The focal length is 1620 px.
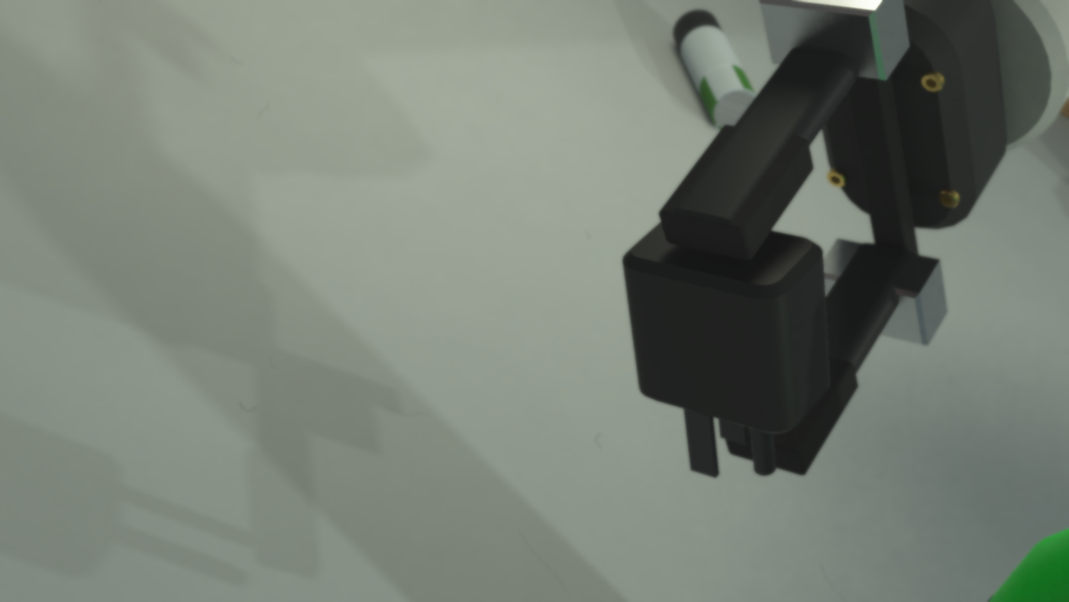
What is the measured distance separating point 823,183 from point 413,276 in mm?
250

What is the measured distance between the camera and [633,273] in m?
0.320

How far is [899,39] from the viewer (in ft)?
1.098

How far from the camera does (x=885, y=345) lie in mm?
589

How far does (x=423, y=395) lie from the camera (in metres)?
0.448

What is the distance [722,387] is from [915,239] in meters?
0.092

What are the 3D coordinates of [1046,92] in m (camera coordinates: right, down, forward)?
(0.118, -0.048, 0.373)

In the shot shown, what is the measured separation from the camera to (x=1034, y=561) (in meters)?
0.307

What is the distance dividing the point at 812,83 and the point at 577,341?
0.188 meters

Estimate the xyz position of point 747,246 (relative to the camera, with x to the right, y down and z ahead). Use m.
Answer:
(0.041, -0.010, 0.307)

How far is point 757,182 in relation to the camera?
0.312 meters

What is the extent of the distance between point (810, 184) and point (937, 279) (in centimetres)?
29.8

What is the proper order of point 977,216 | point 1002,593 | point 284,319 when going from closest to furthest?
point 1002,593
point 284,319
point 977,216

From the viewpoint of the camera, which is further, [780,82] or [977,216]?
[977,216]

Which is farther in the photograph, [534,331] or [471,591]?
[534,331]

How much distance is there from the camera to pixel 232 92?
1.749 feet

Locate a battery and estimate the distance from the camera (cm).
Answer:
[713,66], 68.5 cm

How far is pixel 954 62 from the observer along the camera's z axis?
1.148 ft
